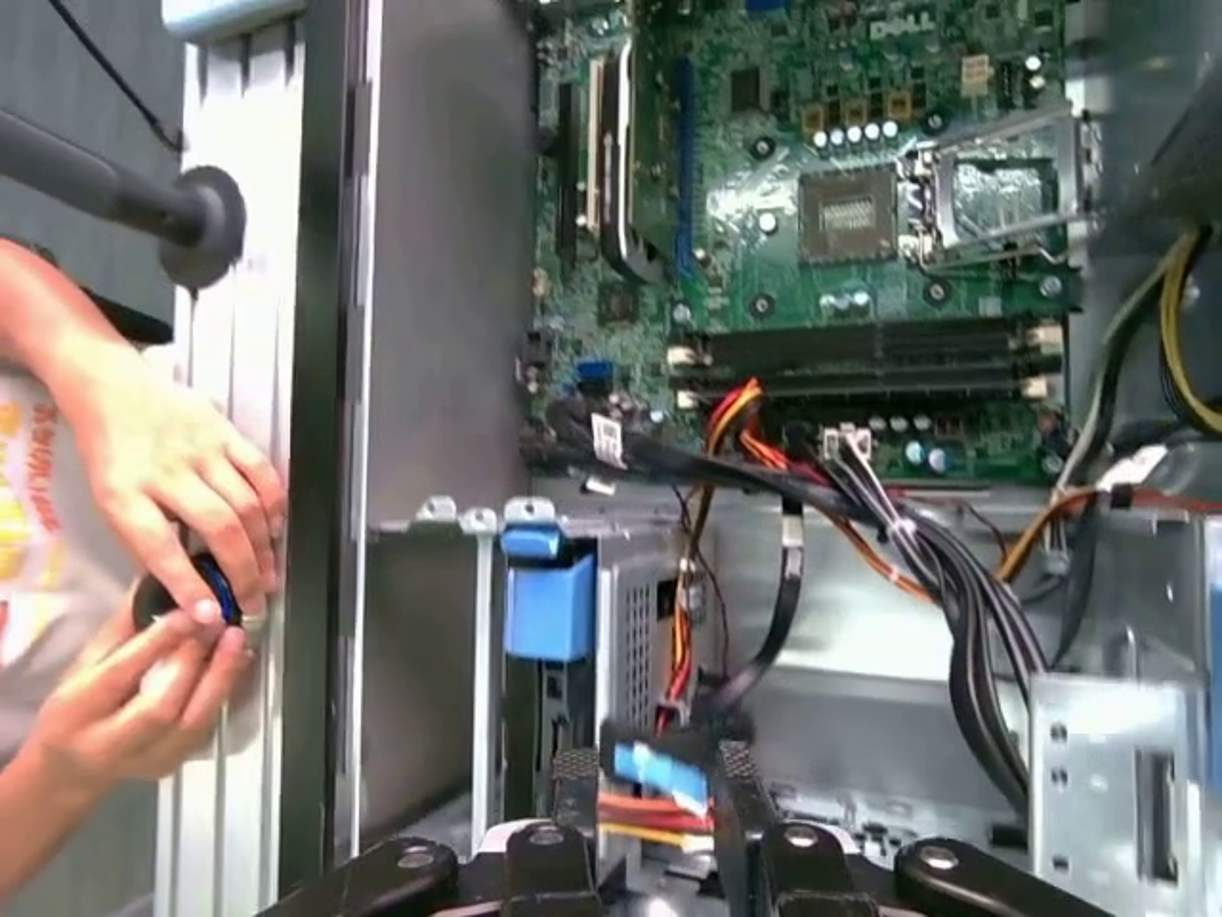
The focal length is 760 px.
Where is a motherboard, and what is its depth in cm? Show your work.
Position in the image: (816, 199)
Edges: (537, 223), (1065, 245)
Span in pixels = √((1065 - 537)² + (245 - 223)²) = 528 px
Actual span ≈ 24.2 cm
Distance from the camera = focal length · actual span / span in pixels = 760 · 24.2 / 528 = 34.8 cm
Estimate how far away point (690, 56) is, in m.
0.366
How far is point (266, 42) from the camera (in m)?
0.502
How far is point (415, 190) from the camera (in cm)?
29.6
